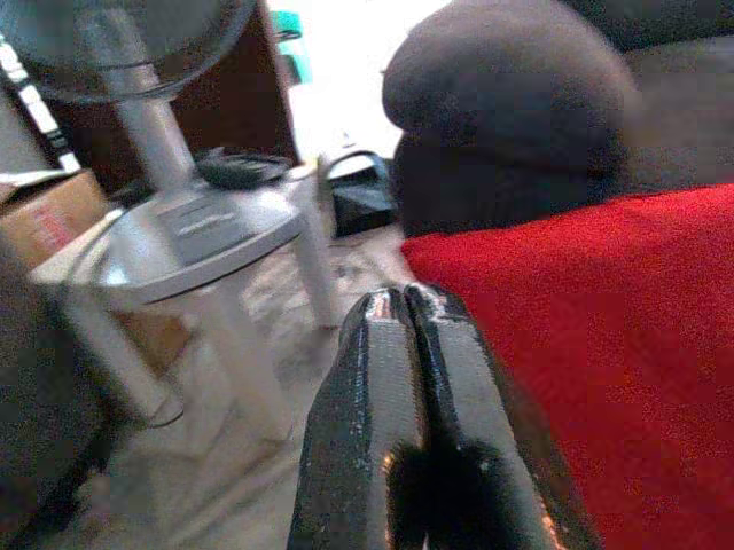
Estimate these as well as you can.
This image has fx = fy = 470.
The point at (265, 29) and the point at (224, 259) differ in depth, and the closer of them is the point at (224, 259).
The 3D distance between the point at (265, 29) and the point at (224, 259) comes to 81.2 cm.
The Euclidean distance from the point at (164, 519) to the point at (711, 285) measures 75.6 cm.
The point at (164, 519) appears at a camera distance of 69.4 cm.
